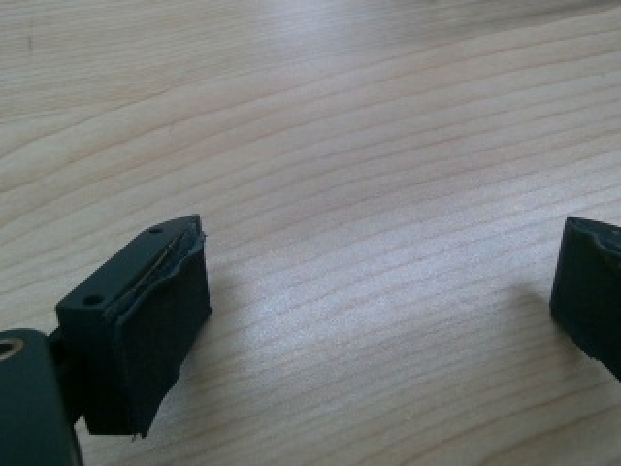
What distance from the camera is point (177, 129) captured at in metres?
0.133

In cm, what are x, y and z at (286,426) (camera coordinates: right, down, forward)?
(-0.5, 4.4, 9.6)

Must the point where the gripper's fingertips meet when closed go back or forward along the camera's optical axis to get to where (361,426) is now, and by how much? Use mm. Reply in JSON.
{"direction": "back", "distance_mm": 18}

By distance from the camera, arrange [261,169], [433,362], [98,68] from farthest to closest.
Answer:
[98,68], [261,169], [433,362]

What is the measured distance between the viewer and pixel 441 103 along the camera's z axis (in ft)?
0.432

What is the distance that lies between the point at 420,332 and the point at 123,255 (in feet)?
0.224

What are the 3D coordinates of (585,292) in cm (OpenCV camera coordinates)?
(5.4, 1.2, 7.8)

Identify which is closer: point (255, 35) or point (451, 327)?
point (451, 327)

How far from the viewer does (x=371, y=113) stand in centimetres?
13.2

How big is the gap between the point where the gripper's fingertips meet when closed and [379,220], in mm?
12

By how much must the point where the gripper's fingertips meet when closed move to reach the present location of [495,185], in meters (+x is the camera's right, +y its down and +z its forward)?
(0.036, -0.021, 0.005)

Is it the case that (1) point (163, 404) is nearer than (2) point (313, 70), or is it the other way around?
(1) point (163, 404)

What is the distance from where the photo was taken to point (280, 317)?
10.6 cm

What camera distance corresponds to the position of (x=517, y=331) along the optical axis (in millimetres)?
100

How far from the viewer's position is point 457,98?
0.132 metres

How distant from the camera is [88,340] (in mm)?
63

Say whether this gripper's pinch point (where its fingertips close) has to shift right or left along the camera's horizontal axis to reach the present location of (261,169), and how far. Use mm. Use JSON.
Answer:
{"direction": "left", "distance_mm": 31}

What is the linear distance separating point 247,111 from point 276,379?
82mm

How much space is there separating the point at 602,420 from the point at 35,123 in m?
0.177

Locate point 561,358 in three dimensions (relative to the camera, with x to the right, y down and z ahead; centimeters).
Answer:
(6.0, 3.0, 9.7)

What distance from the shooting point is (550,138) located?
0.124 metres

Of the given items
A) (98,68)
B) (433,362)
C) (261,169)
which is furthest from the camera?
(98,68)

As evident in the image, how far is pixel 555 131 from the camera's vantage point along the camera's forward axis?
12.4 centimetres

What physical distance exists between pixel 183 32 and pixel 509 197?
4.87 inches

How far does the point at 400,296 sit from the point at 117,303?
0.067 m

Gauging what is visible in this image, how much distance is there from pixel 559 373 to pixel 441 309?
1.21 inches

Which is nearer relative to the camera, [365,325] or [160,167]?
[365,325]
